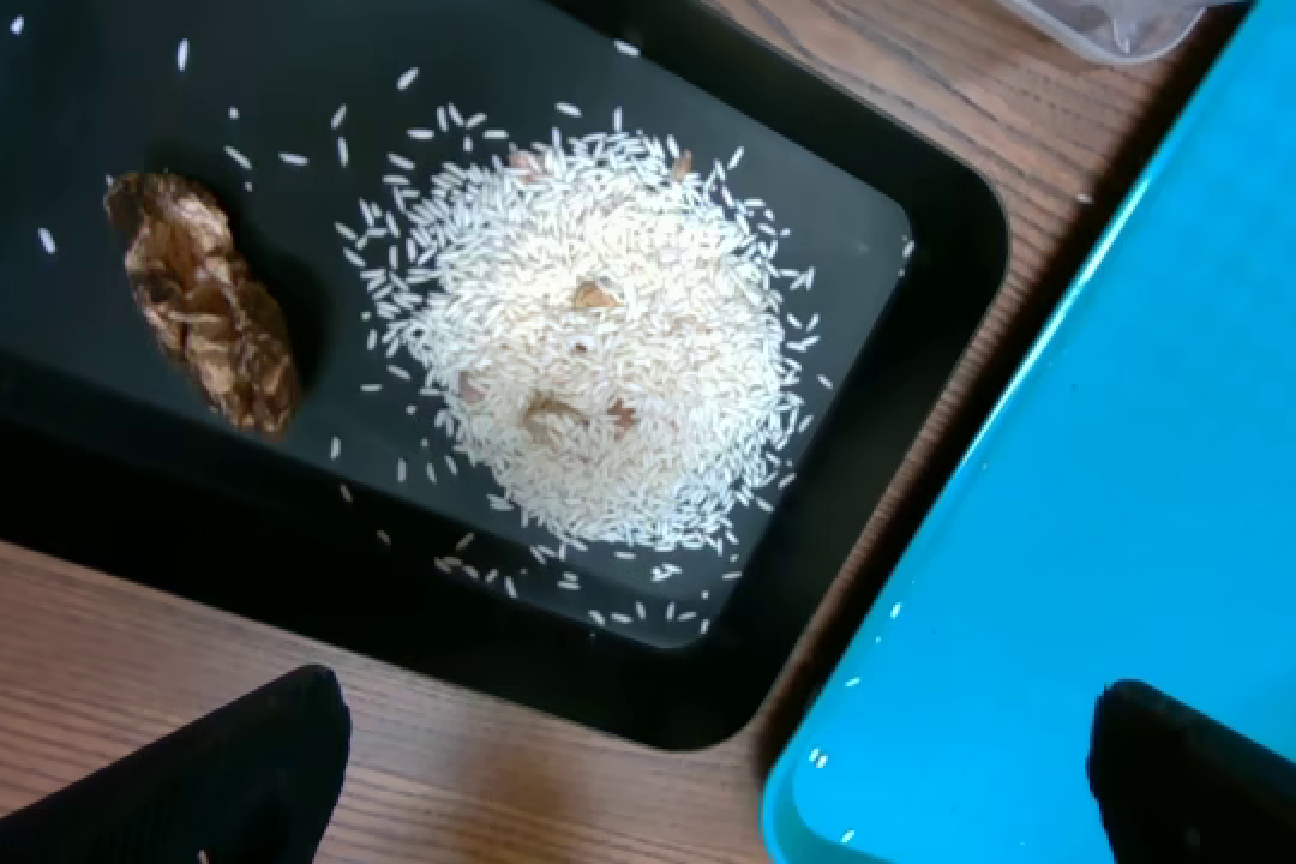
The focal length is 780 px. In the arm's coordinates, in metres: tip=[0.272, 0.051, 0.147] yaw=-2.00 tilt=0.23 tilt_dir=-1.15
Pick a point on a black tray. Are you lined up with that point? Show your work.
Black tray: at (109, 476)
Where the gripper would land: (644, 412)
Offset right in the picture ~ -0.151 m
Offset up in the picture ~ -0.014 m
Picture right, in the arm's axes = (cos(yaw), sin(yaw)) = (cos(-2.00), sin(-2.00)) = (-0.416, -0.909)
Picture up, in the arm's axes = (-sin(yaw), cos(yaw)) = (0.909, -0.416)
Move = offset right * picture right + offset up * picture up = -0.151 * (-0.416, -0.909) + (-0.014) * (0.909, -0.416) = (0.050, 0.143) m
Target = tip + move = (0.272, 0.051) + (0.050, 0.143) = (0.322, 0.194) m
Length of the move = sqrt(0.050**2 + 0.143**2) = 0.151 m
Lined up (within 0.02 m)? 0.151 >= 0.02, so no
